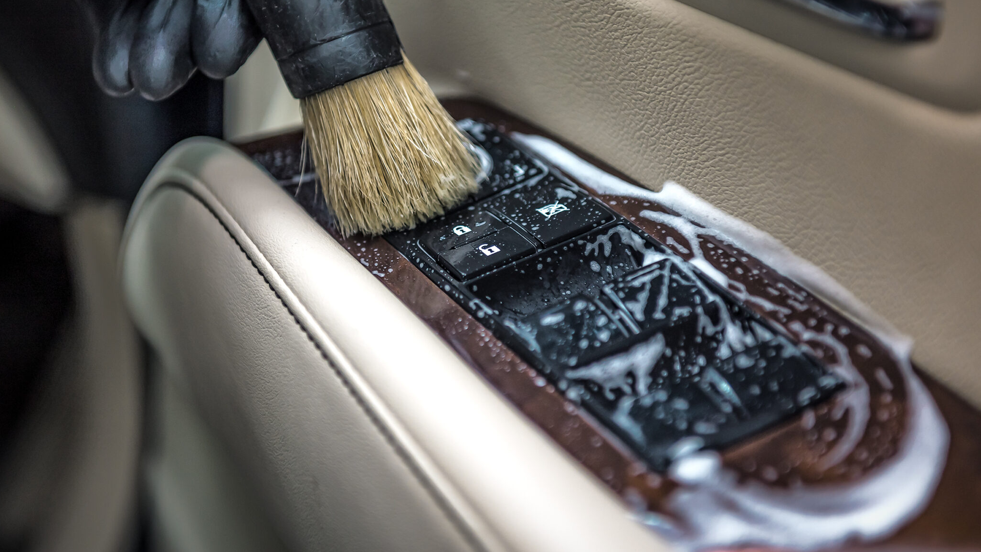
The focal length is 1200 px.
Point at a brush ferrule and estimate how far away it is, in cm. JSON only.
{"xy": [319, 5], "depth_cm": 31.1}
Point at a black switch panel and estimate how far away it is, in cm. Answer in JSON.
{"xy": [613, 313], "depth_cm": 29.2}
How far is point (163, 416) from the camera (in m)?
0.425
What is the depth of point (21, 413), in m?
0.437
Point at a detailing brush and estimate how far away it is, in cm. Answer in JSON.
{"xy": [353, 80], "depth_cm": 32.2}
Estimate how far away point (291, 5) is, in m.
0.312
